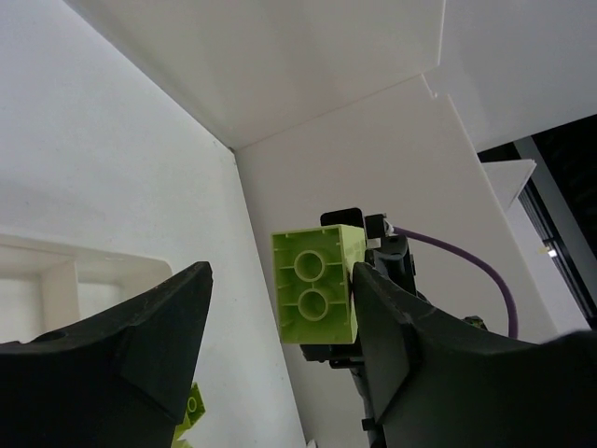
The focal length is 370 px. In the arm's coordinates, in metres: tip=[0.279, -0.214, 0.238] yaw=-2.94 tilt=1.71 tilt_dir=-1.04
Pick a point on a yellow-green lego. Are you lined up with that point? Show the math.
Yellow-green lego: pixel (313, 259)
Going straight down, the gripper lands at: (286, 268)
Gap right in the image ≈ 0.005 m
Gap up in the image ≈ 0.007 m
Image right, in the arm's axes = (cos(yaw), sin(yaw)) = (cos(-2.94), sin(-2.94)) = (-0.980, -0.200)
Image up, in the arm's axes = (-sin(yaw), cos(yaw)) = (0.200, -0.980)
Move = gap right * image right + gap up * image up = 0.005 * (-0.980, -0.200) + 0.007 * (0.200, -0.980) = (-0.003, -0.008) m
Target = tip + move = (0.279, -0.214) + (-0.003, -0.008) = (0.276, -0.222) m
Length of the move = sqrt((-0.003)^2 + (-0.008)^2) = 0.009 m
Lined up (within 0.02 m)? 0.009 < 0.02, so yes
